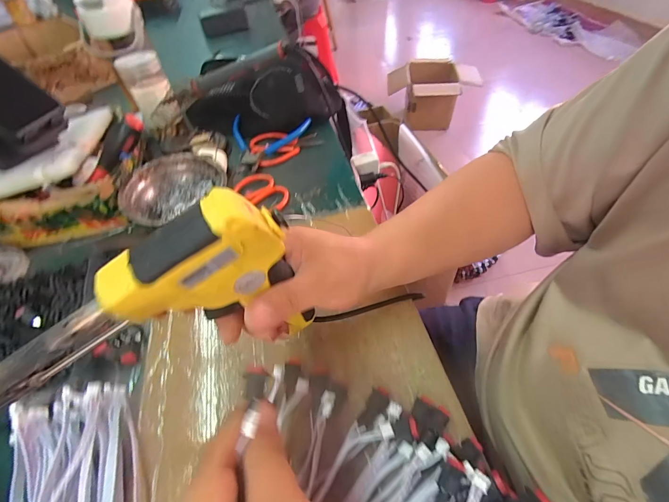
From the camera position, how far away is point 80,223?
15.95 inches

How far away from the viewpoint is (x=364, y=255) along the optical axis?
9.65 inches

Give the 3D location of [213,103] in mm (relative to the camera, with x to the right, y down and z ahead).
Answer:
(-203, -248, 543)

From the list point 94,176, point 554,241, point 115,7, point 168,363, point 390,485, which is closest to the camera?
point 390,485

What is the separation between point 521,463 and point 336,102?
1.774 feet

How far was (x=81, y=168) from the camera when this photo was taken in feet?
1.254

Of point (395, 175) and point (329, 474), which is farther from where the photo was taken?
point (395, 175)

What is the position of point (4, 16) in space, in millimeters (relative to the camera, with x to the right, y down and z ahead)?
(-946, -670, 925)

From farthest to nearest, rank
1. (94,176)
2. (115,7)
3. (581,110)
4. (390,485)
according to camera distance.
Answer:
(115,7)
(94,176)
(581,110)
(390,485)

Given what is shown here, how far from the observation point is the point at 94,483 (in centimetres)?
23.3

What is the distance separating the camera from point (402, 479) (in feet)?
0.745

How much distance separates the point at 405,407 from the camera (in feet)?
0.870

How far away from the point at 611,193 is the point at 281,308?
253mm

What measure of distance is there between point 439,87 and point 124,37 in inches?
56.29

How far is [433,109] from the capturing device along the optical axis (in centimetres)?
167.4

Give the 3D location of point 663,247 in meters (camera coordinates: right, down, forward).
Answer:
(0.201, -0.002, 0.197)

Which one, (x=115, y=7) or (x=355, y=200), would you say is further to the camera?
(x=115, y=7)

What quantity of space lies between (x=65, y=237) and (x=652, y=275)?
1.885 feet

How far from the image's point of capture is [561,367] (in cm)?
25.9

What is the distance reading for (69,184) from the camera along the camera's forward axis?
38.2cm

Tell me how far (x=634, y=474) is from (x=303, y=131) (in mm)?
521

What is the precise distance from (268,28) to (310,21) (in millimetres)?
848

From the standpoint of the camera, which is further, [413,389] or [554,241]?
[554,241]
